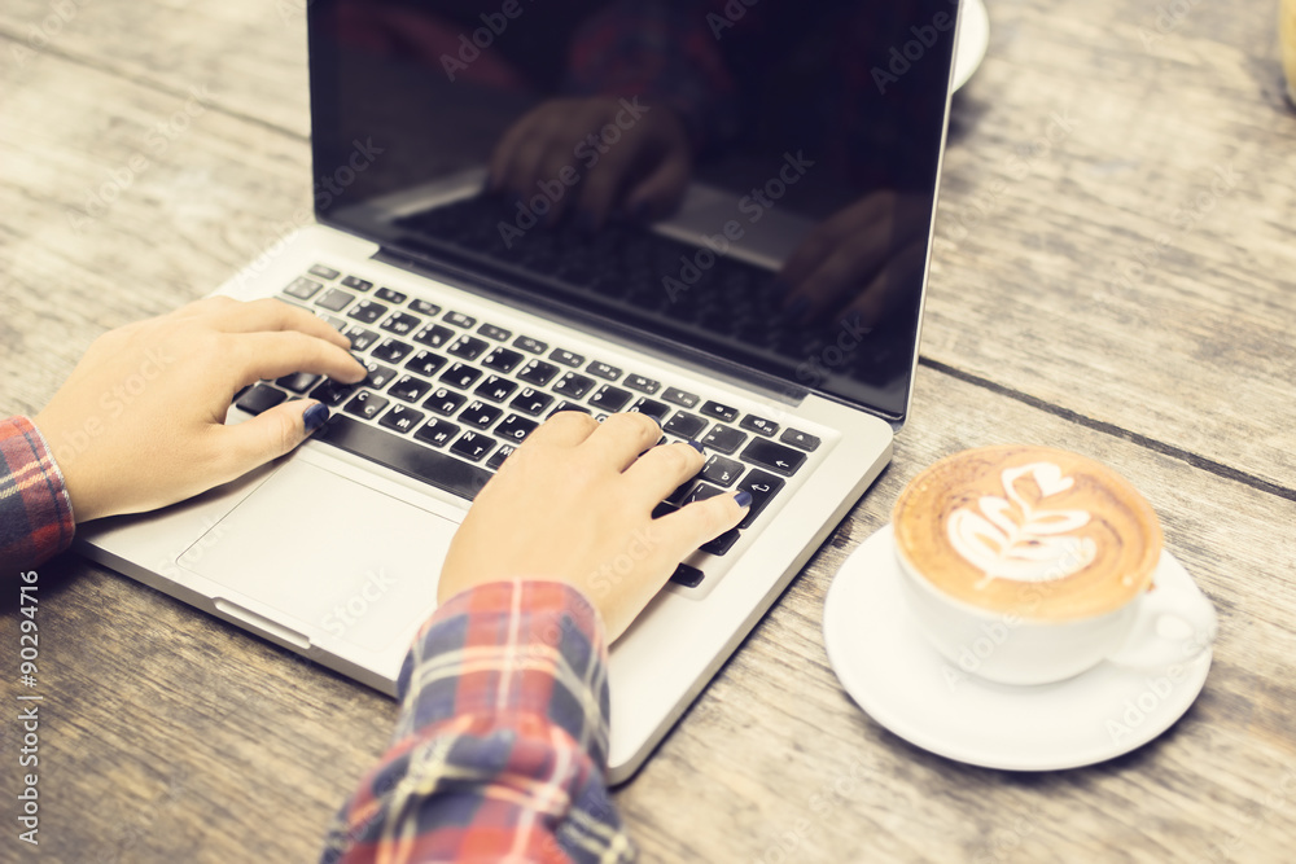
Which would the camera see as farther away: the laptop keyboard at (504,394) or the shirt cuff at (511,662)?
laptop keyboard
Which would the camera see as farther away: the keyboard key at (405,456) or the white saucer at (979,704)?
keyboard key
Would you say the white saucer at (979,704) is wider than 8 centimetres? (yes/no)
Yes.
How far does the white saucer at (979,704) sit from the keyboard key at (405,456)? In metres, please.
0.268
